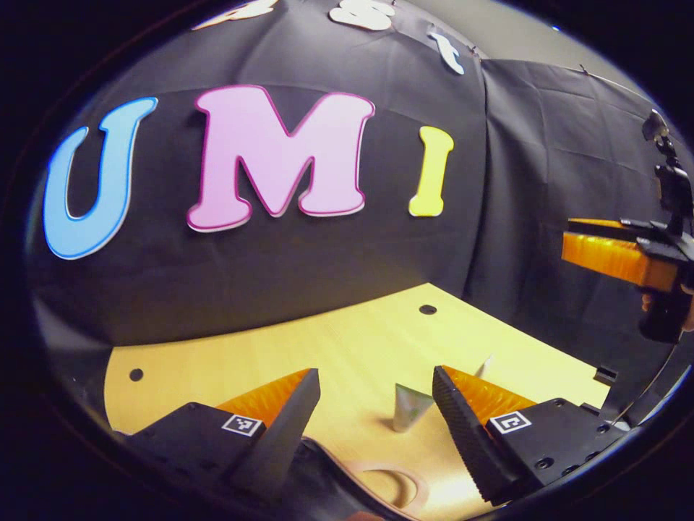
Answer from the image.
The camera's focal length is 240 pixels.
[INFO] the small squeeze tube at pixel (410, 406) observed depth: 22.4 centimetres
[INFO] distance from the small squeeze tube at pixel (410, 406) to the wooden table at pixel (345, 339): 29.4 centimetres
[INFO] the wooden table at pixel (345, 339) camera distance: 50.8 centimetres
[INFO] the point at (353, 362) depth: 43.7 centimetres
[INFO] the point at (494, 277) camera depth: 78.3 centimetres
